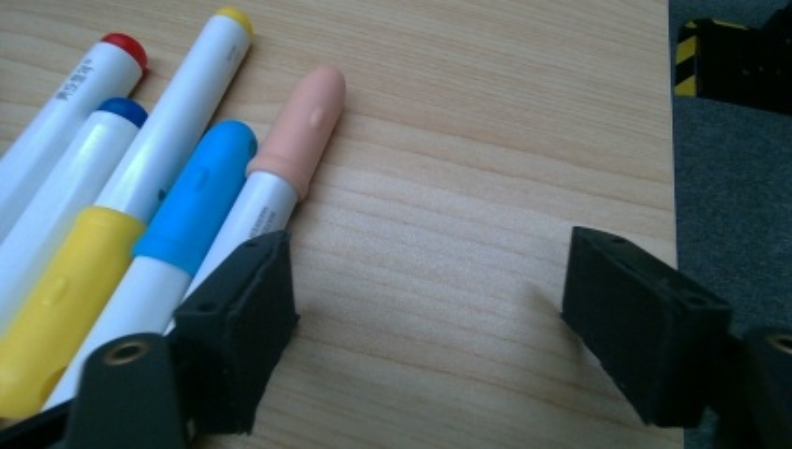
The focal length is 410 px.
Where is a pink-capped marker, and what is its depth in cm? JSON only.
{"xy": [281, 167], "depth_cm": 11.1}
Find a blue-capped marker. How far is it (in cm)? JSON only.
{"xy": [70, 189], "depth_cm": 10.6}
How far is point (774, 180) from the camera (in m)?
0.96
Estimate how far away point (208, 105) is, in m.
0.13
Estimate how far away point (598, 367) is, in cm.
10.0
